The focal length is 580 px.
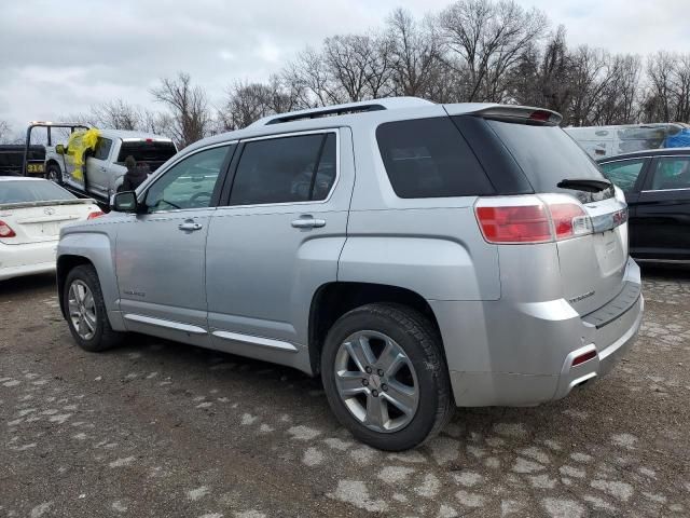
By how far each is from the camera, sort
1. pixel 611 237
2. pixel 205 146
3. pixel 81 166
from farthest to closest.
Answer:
pixel 81 166 → pixel 205 146 → pixel 611 237

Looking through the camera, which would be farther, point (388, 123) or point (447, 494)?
point (388, 123)

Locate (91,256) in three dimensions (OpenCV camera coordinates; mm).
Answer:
(-2120, -23, 4812)

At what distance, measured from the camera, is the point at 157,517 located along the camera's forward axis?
2.59 metres

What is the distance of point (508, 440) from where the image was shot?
10.3ft

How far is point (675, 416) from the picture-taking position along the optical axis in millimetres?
3387

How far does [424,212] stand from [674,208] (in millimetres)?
5402

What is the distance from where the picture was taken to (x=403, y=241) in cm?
286

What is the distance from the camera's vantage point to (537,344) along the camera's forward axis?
2.58 meters

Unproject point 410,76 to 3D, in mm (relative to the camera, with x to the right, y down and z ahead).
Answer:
(5931, -16616, 52406)

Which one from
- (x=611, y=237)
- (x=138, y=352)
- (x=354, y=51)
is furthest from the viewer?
(x=354, y=51)

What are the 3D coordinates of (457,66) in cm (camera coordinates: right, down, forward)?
(1039, -1775, 5316)

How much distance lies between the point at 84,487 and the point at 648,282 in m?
6.59

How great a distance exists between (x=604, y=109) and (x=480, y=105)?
57816 millimetres

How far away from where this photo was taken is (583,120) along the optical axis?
2096 inches

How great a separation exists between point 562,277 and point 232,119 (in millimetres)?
56235

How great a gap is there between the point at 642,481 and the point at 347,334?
5.16 ft

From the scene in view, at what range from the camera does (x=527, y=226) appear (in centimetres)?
259

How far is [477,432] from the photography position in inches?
128

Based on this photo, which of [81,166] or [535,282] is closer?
[535,282]

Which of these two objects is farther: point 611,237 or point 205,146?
point 205,146

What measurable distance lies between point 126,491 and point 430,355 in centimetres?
162

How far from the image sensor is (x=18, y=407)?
12.8 feet
